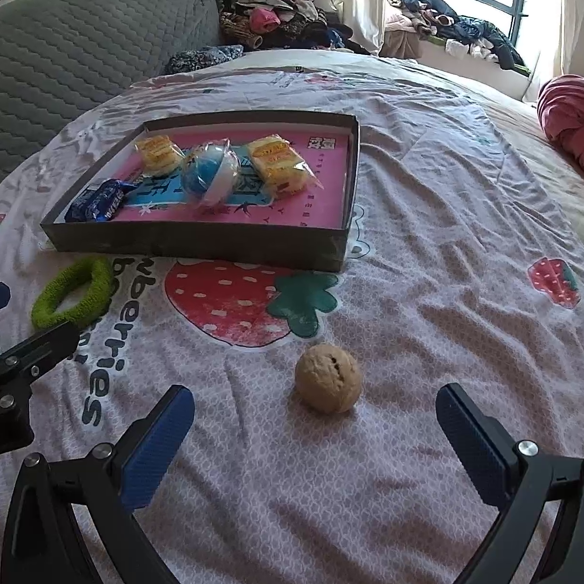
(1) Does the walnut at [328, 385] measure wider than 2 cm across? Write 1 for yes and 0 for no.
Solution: 1
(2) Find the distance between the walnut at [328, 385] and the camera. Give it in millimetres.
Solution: Its depth is about 125 mm.
